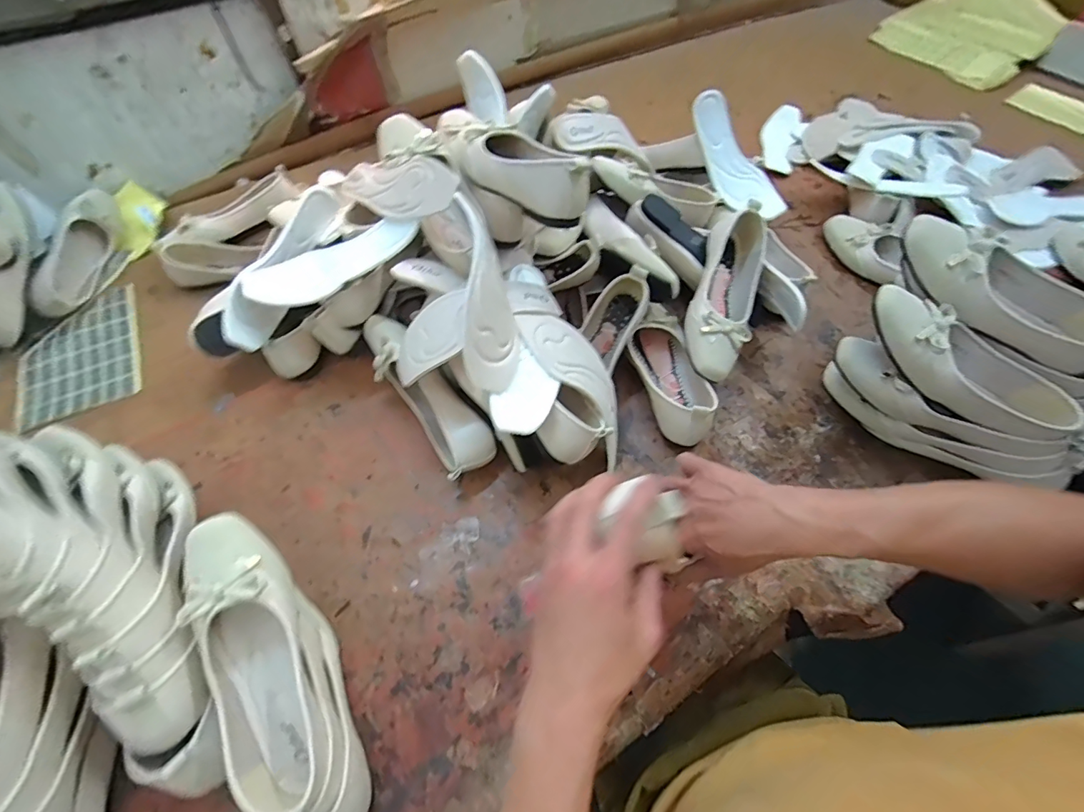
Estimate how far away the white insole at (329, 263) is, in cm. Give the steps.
Edges: (243, 296), (419, 225)
Actual span across the line of sight: about 23.9 cm
Span in the image = sqrt((419 - 243)^2 + (296 - 225)^2) = 190 px
Focal length: about 470 px
Distance from the camera = focal length * actual span / span in the image = 470 * 23.9 / 190 = 59.1 cm
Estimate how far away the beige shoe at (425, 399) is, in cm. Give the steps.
Edges: (368, 319), (482, 467)
Actual span across the line of sight: about 24.5 cm
Span in the image = sqrt((482 - 368)^2 + (467 - 319)^2) = 187 px
Distance from the camera = focal length * actual span / span in the image = 470 * 24.5 / 187 = 61.6 cm
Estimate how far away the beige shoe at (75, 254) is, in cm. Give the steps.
Edges: (107, 193), (49, 318)
Actual span across the line of sight: about 23.7 cm
Span in the image = sqrt((107 - 49)^2 + (318 - 193)^2) = 138 px
Distance from the camera = focal length * actual span / span in the image = 470 * 23.7 / 138 = 80.7 cm
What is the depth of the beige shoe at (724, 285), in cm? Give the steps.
Edges: (740, 210), (713, 382)
Actual span across the line of sight: about 23.3 cm
Span in the image = sqrt((740 - 713)^2 + (382 - 210)^2) = 174 px
Distance from the camera = focal length * actual span / span in the image = 470 * 23.3 / 174 = 62.9 cm
